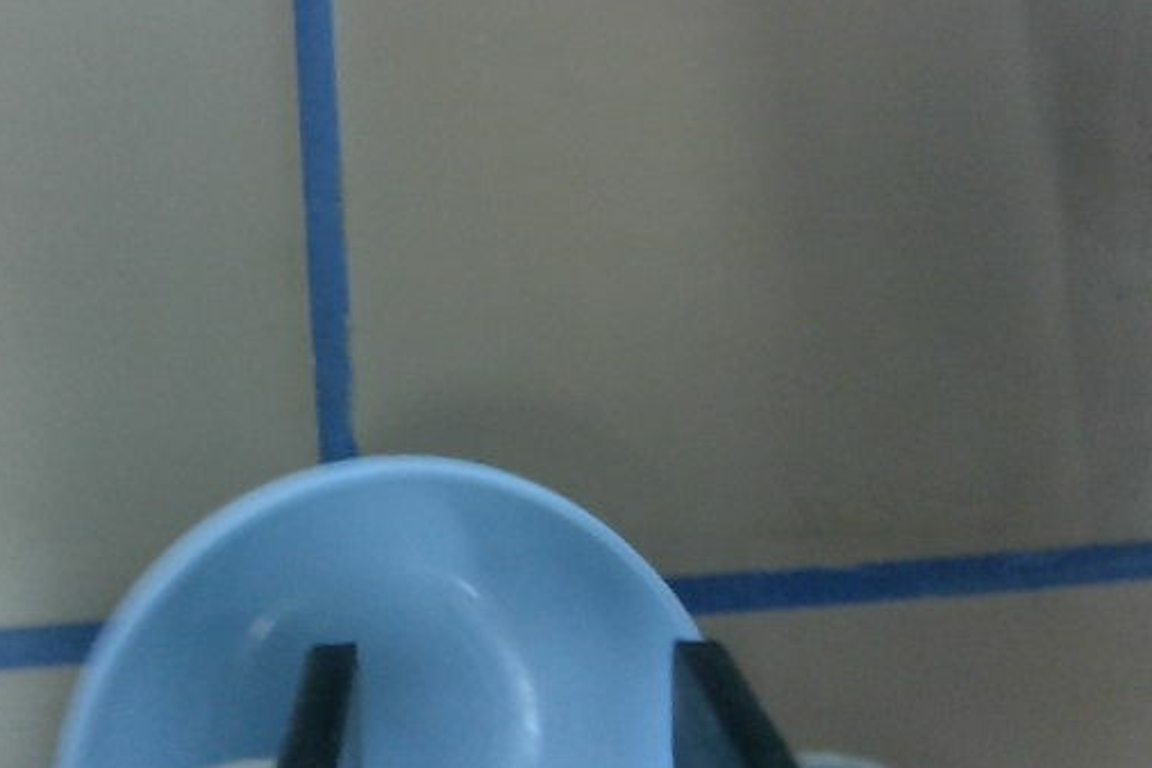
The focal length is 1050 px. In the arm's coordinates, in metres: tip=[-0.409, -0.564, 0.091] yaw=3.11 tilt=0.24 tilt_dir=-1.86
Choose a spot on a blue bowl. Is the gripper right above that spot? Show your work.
Blue bowl: at (507, 621)
Spot straight below the gripper: (467, 616)
Gap right in the image ≈ 0.009 m
Gap up in the image ≈ -0.001 m
Image right, in the arm's axes = (cos(yaw), sin(yaw)) = (cos(3.11), sin(3.11)) = (-1.000, 0.032)
Image up, in the arm's axes = (-sin(yaw), cos(yaw)) = (-0.032, -1.000)
Move = gap right × image right + gap up × image up = 0.009 × (-1.000, 0.032) + (-0.001) × (-0.032, -1.000) = (-0.009, 0.001) m
New position = tip + move = (-0.409, -0.564) + (-0.009, 0.001) = (-0.418, -0.563) m
Distance to move = √((-0.009)² + 0.001²) = 0.009 m
Lined up (within 0.02 m)? 0.009 < 0.02, so yes
